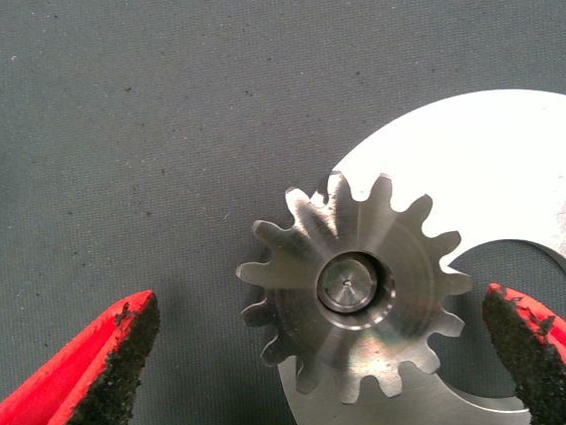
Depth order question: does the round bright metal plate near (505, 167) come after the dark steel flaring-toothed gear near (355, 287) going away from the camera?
yes
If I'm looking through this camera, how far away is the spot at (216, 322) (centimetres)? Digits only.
12.0
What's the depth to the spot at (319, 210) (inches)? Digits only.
3.3
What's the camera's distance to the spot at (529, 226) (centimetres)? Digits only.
11.0
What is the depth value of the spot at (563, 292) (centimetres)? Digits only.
11.5
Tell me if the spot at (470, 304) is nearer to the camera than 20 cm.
yes
